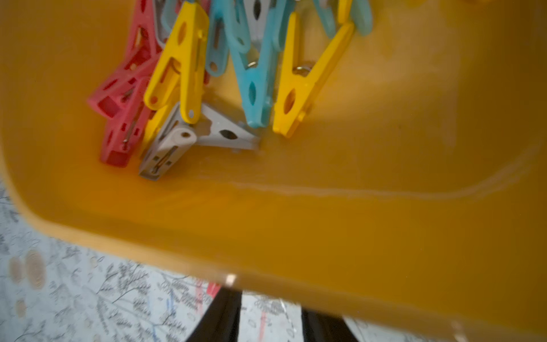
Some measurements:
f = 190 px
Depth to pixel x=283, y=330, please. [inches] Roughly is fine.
~5 in

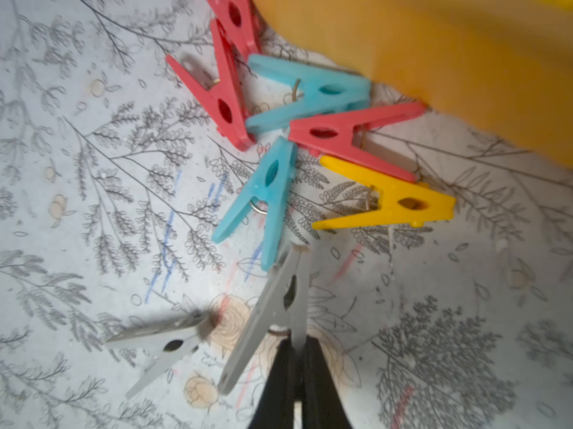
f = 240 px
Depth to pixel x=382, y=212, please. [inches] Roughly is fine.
~4 in

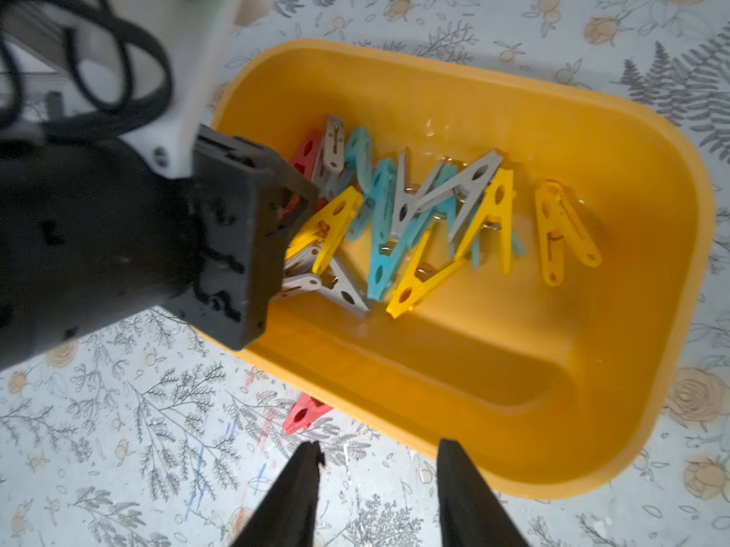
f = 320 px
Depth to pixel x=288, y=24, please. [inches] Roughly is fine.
~11 in

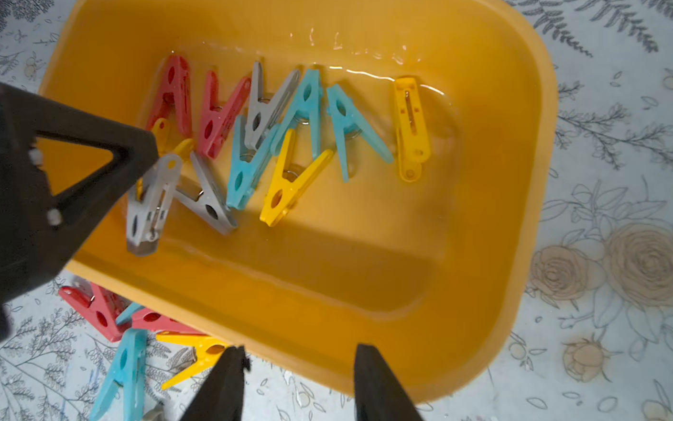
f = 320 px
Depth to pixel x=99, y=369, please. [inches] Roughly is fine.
~8 in

